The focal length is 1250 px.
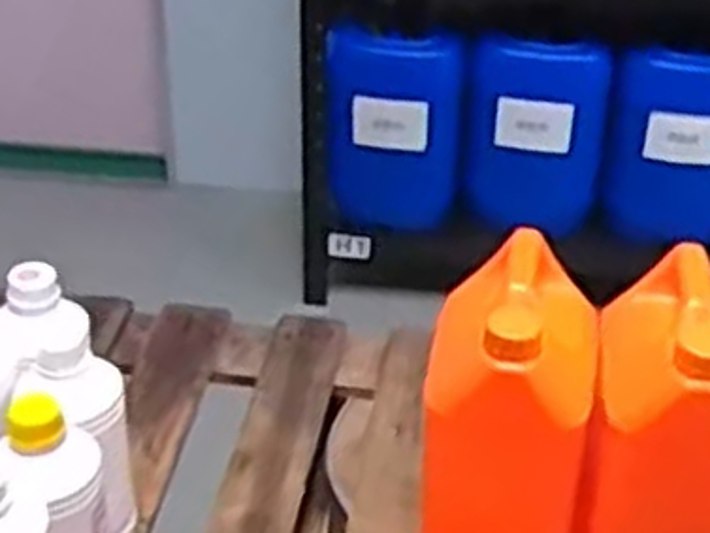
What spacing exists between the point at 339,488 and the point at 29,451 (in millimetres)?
410

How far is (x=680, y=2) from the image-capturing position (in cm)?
233.0

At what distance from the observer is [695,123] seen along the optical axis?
2320 mm

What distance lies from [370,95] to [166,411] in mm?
1157

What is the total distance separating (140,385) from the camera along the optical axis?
1.370m

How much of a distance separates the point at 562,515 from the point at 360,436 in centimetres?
32.9

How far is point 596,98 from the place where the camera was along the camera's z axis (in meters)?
2.334

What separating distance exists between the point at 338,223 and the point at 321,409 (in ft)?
4.042

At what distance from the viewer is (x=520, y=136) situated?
7.846 feet

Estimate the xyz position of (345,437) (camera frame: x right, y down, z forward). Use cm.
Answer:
(-0.9, 18.1, 133.3)

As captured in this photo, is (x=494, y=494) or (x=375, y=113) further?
(x=375, y=113)

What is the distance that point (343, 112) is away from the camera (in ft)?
7.774

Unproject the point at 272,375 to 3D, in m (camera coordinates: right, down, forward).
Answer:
(-0.087, 0.116, 1.341)

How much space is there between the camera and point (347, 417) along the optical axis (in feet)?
4.426

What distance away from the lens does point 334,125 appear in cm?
239.0

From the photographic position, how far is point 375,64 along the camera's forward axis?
2360mm

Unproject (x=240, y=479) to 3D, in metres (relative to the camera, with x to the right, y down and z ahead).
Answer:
(-0.109, 0.204, 1.215)

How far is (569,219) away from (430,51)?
18.38 inches

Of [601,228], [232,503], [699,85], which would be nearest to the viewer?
[232,503]

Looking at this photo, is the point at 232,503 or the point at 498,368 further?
the point at 232,503

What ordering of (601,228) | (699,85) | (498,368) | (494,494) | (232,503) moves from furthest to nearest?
1. (601,228)
2. (699,85)
3. (232,503)
4. (494,494)
5. (498,368)

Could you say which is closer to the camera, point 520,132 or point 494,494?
point 494,494

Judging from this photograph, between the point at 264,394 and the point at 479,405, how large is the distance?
378mm
